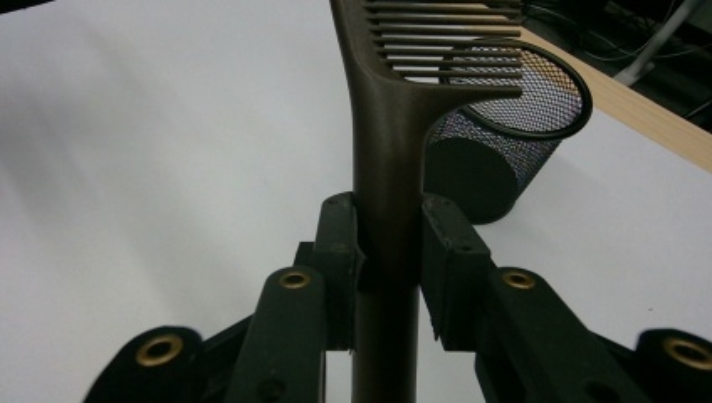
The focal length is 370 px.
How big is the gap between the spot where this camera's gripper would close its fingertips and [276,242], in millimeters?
156

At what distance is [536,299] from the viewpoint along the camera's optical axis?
0.063 meters

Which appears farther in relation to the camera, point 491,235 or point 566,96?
point 491,235

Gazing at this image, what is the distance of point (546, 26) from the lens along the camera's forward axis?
161.9 cm

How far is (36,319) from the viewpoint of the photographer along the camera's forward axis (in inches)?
8.46

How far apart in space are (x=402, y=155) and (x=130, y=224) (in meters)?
0.244

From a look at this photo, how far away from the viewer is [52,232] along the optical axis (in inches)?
9.67

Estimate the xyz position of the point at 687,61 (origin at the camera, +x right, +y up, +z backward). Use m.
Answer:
(1.422, 0.598, -1.554)

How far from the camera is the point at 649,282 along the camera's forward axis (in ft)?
0.839

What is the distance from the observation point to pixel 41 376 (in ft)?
0.653

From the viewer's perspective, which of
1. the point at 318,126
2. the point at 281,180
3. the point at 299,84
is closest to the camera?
the point at 281,180

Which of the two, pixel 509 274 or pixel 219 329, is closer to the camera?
pixel 509 274

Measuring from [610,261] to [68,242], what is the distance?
0.379 meters

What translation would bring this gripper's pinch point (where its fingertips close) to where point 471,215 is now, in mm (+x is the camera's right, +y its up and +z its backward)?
(76, -4, -155)

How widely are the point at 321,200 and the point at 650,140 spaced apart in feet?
1.019

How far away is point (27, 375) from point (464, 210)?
280mm

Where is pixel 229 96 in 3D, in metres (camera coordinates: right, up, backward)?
(-0.114, 0.094, -0.329)

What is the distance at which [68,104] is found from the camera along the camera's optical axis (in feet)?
1.012

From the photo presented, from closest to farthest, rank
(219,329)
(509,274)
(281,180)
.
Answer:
(509,274) < (219,329) < (281,180)

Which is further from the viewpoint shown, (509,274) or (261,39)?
(261,39)

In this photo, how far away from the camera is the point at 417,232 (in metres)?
0.083

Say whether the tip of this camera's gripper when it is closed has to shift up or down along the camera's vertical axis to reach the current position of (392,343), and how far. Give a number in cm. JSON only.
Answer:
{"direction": "down", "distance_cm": 2.7}

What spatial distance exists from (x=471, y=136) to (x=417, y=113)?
144 mm

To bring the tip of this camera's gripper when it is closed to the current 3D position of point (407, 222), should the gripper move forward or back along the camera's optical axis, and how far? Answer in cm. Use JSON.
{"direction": "back", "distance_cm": 3.1}

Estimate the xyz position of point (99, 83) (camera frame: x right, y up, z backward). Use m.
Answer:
(-0.230, 0.106, -0.326)

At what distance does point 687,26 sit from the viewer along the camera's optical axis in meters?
1.465

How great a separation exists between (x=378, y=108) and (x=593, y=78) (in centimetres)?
45.1
